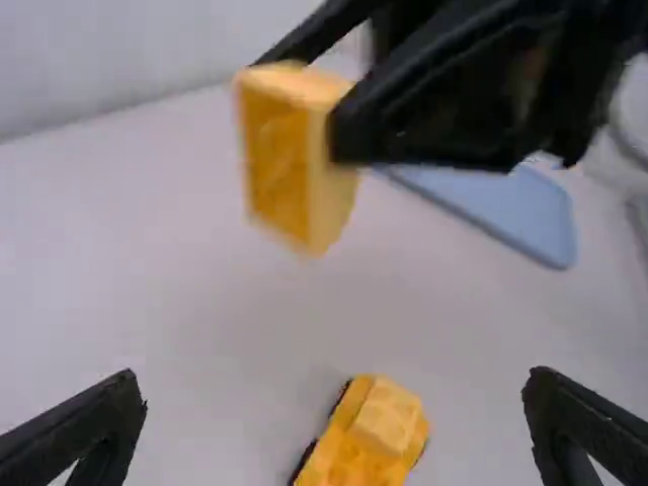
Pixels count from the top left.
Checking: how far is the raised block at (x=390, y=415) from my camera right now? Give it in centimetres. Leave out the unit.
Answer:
23.1
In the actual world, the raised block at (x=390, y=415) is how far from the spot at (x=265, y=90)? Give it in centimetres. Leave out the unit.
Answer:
19.8
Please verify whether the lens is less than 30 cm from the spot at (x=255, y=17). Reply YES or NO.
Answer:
NO
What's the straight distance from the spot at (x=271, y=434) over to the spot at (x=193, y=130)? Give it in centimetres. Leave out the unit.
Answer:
36.0
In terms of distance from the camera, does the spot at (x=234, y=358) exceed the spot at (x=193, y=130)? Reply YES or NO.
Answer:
NO
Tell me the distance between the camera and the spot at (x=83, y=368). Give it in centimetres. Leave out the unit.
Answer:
23.2
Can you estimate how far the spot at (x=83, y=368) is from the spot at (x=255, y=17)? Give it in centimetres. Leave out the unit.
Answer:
55.7
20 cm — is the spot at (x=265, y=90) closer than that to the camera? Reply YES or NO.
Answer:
YES
